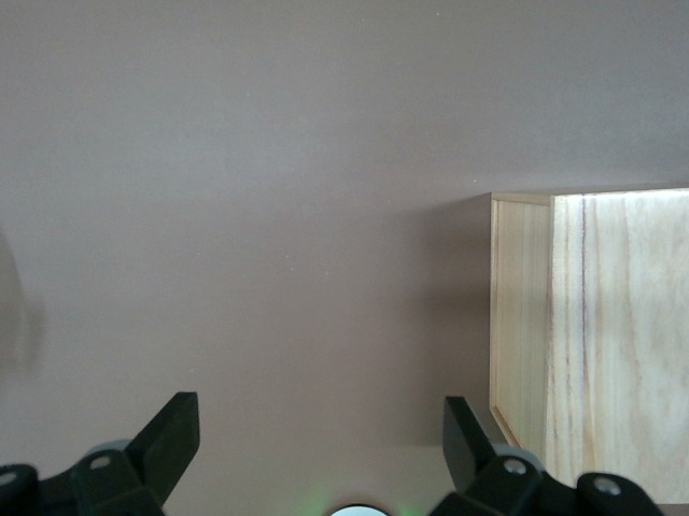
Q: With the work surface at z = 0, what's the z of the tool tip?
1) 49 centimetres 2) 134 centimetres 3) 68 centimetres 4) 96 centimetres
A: 1
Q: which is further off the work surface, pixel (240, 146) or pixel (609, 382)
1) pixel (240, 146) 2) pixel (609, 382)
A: 2
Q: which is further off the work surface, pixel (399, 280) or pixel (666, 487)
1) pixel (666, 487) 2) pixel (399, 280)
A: 1
